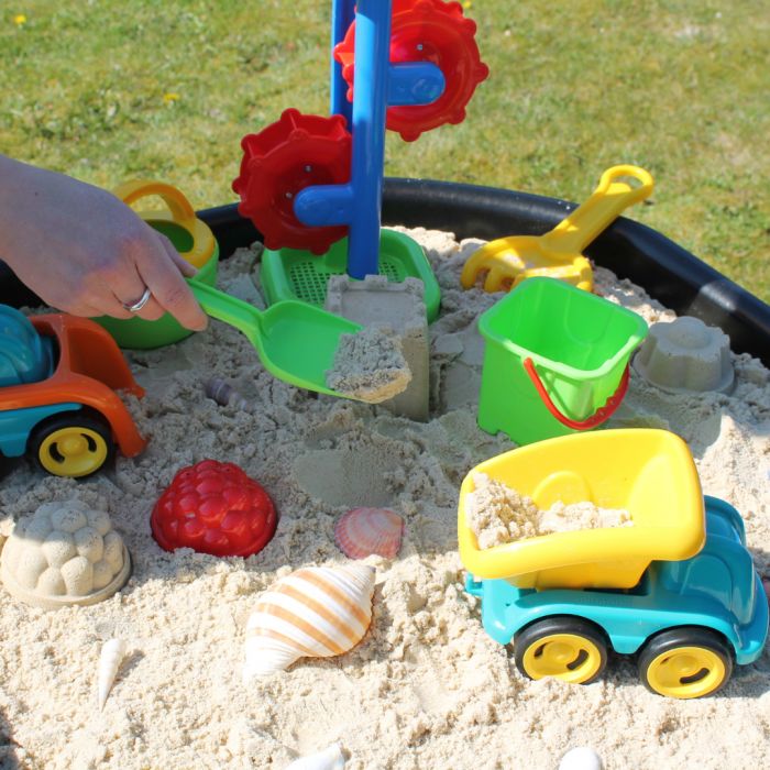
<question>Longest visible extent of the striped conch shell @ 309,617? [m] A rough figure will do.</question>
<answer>Best guess, 0.10 m.</answer>
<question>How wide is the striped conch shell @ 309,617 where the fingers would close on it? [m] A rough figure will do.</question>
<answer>0.06 m</answer>
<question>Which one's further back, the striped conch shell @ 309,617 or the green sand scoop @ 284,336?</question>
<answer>I think the green sand scoop.</answer>
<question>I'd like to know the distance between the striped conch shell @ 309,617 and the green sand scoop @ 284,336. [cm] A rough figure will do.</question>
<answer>Around 24 cm.</answer>
